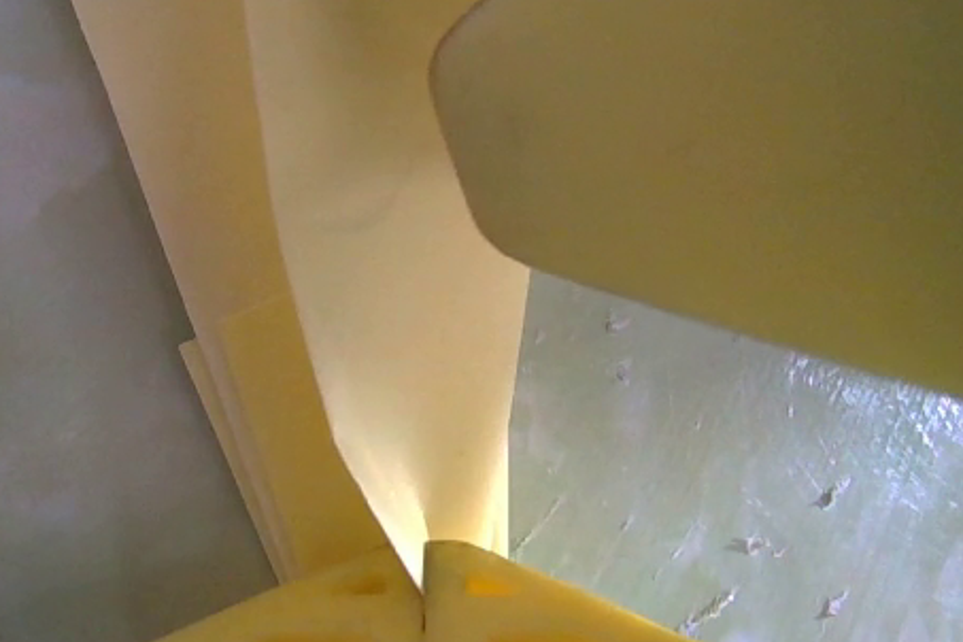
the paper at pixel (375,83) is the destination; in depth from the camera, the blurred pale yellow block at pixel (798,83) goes farther
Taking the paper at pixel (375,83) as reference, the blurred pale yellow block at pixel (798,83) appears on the right side in the photo.
